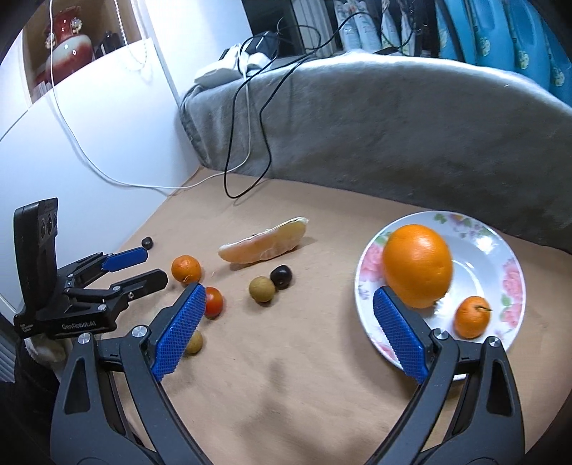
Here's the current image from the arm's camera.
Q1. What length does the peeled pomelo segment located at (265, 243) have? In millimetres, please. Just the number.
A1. 103

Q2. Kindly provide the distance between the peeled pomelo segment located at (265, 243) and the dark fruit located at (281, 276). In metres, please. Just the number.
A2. 0.049

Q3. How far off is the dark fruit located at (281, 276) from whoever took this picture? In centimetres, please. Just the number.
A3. 22.3

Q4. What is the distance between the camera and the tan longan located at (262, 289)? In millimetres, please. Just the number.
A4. 209

